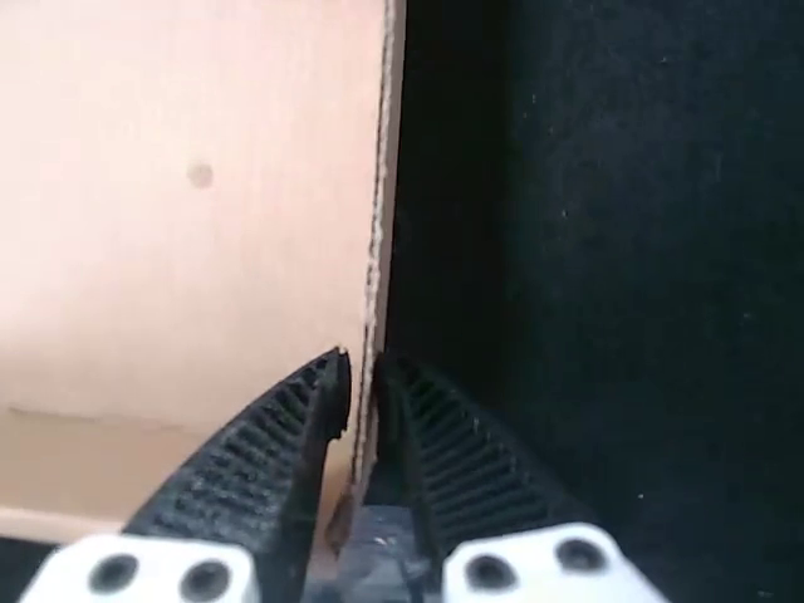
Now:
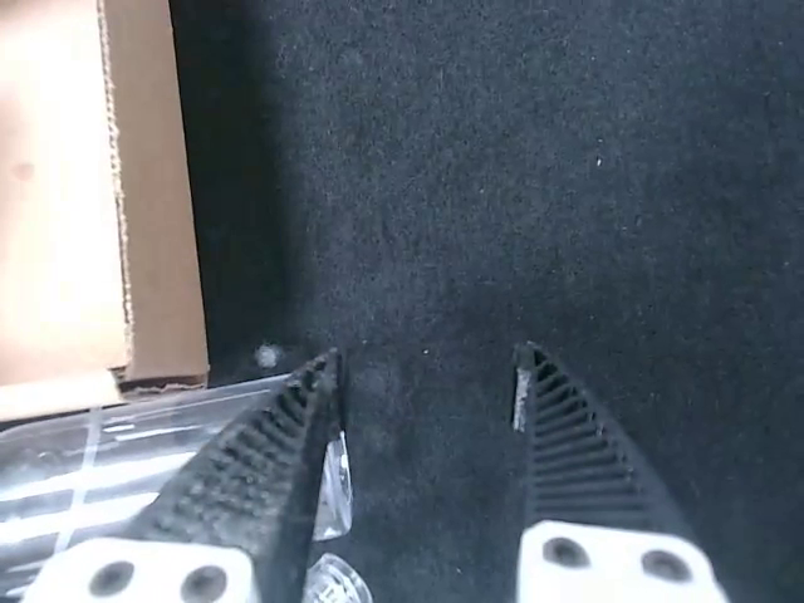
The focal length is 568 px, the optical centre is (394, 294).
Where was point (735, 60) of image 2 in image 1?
out of view
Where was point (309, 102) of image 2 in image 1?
[539, 171]
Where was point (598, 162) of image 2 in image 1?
out of view
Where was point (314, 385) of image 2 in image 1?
on the gripper
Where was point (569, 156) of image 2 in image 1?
out of view
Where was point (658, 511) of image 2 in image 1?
on the gripper
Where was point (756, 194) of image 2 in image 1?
out of view
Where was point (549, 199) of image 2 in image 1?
out of view
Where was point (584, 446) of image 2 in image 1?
on the gripper
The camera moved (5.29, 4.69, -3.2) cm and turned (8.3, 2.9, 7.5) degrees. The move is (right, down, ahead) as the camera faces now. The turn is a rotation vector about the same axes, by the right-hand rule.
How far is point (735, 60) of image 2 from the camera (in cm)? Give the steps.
Match in image 1: out of view, so can't triangulate
Depth ~ 17.6 cm
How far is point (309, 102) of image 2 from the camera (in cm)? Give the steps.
Match in image 1: (539, 171)
Lens distortion: small
Without the rotation = (539, 171) rotated by (-8.3, -2.9, -7.5) degrees = (495, 240)
Disparity in x = 495 - 309 = 186 px
Pixels from centre = 495 - 394 = 101 px
Depth = (focal length * move right - pixels from centre * move ahead) / disparity = (568 * 5.29 - 101 * (-3.2)) / 186 = (3004.72 - (-323.2)) / 186 = 3327.92 / 186 = 17.9 cm
